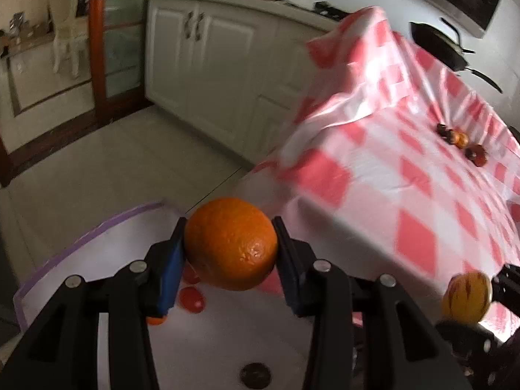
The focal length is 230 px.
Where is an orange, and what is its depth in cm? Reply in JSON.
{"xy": [230, 243], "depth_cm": 8.8}
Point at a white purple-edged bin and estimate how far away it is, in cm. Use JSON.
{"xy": [58, 256], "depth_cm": 17.8}
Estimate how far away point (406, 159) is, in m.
0.235
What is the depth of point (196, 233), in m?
0.092
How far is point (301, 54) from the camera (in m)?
0.663
